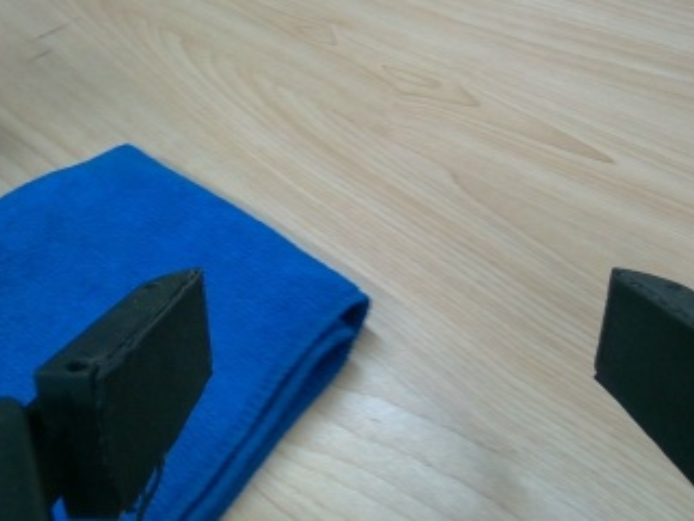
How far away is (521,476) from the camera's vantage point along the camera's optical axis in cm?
14.5

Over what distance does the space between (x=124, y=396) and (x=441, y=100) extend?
224 millimetres

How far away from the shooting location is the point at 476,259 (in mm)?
191

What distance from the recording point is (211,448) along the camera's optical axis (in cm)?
14.5

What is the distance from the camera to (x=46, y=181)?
0.194 m

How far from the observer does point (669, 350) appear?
73 mm

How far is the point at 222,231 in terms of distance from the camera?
0.586ft

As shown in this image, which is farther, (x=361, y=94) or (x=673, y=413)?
(x=361, y=94)

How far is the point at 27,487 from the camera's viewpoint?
5.1 centimetres

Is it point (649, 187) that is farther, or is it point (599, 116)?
point (599, 116)

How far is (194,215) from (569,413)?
6.01 inches

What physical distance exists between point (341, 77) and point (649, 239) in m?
0.176

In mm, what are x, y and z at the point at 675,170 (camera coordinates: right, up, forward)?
(150, 41, 209)

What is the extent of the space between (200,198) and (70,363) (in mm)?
133

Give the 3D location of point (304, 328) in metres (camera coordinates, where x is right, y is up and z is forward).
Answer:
(-0.013, -0.022, 0.151)

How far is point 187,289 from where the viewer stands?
84mm

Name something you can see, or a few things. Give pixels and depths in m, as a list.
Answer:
- blue cloth (68, 261): 0.180 m
